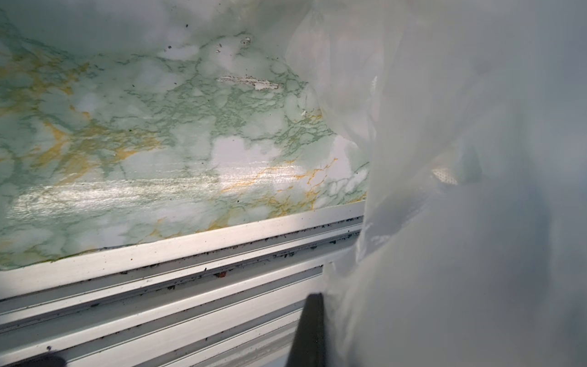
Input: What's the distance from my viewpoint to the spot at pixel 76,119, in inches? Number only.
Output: 6.9
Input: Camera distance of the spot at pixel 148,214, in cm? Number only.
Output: 21.2
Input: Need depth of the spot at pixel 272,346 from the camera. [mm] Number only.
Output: 316
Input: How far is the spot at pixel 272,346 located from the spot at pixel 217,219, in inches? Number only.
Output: 5.7
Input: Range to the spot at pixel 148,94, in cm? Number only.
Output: 18.6
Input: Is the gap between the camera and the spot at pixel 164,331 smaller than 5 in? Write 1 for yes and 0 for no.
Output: 0
